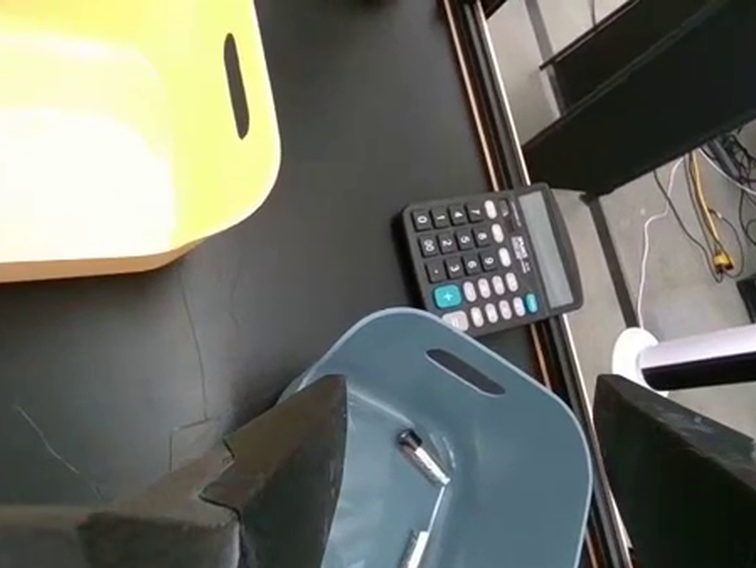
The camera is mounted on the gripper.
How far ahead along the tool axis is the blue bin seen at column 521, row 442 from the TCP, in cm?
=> 22.3
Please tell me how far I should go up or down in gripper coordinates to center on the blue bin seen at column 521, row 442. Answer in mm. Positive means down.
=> +164
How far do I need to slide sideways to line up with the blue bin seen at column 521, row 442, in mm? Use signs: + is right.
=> +62
